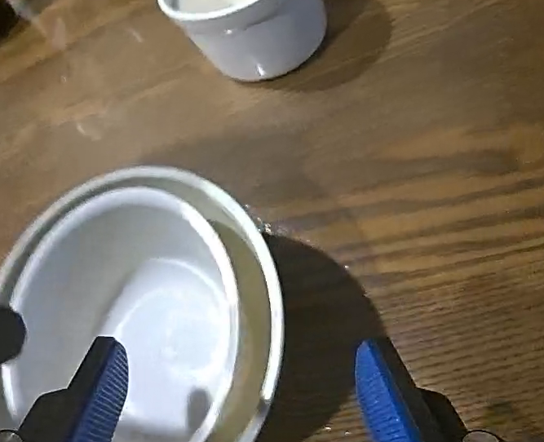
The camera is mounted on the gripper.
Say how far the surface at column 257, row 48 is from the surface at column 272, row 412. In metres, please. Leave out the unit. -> 0.173
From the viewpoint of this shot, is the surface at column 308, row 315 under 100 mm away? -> No.
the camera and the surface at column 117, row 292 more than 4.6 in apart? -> Yes.
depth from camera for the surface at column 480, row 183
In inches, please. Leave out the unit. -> 8.1
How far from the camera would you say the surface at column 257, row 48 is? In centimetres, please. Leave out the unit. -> 24.4
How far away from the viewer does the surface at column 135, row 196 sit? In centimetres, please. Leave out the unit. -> 19.0
